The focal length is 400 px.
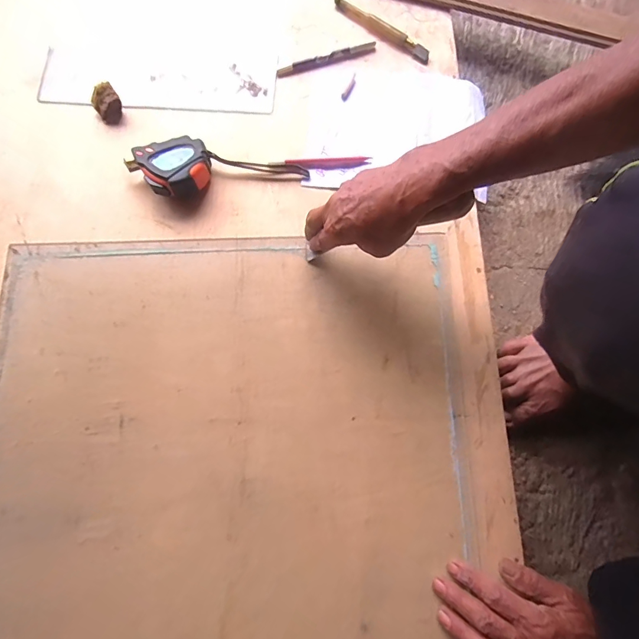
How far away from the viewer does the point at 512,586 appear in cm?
38.9

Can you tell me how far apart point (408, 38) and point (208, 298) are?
17.69 inches

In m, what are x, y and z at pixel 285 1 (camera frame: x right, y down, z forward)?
(-0.049, -0.458, 0.578)

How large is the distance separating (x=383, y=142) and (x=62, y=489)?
1.848 ft

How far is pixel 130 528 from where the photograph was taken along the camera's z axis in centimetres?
42.4

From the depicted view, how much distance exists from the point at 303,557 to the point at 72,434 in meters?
0.288

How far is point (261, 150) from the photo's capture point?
535mm

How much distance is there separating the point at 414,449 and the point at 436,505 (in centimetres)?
6.1

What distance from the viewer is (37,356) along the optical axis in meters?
0.471

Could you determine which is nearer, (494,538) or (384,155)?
(494,538)

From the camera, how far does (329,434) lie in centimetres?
44.8

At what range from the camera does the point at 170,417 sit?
455 millimetres

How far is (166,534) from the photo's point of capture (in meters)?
0.423

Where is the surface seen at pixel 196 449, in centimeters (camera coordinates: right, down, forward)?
(-13.7, 14.5, 44.5)

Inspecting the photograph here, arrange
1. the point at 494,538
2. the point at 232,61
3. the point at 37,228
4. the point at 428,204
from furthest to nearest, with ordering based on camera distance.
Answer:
1. the point at 232,61
2. the point at 37,228
3. the point at 494,538
4. the point at 428,204

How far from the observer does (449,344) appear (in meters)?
0.470

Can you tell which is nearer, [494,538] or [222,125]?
[494,538]

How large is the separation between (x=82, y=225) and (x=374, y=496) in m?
0.483

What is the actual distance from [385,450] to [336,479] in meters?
0.062

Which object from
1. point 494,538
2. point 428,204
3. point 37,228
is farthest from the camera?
point 37,228

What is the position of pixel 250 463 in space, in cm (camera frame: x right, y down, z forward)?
(-7.7, 15.9, 44.3)

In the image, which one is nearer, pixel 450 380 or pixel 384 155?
pixel 450 380

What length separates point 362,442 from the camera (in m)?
0.445
